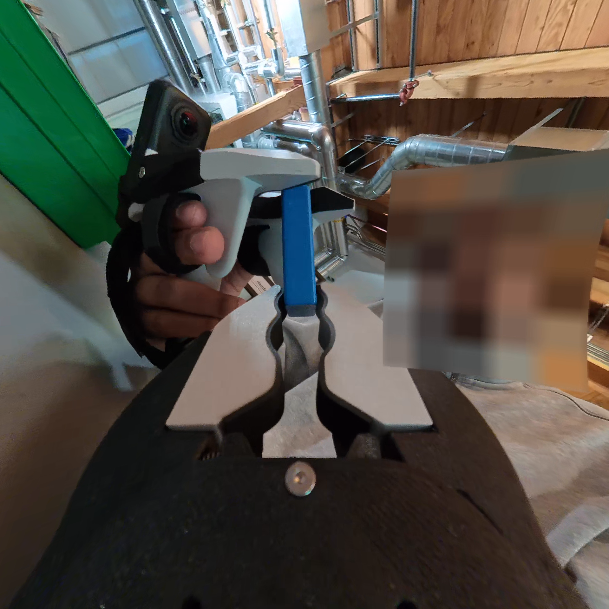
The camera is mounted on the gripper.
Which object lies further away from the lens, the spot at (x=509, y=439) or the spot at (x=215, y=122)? spot at (x=215, y=122)
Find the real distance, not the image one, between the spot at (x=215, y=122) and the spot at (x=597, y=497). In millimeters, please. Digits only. 5432
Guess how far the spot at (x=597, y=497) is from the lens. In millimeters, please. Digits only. 231
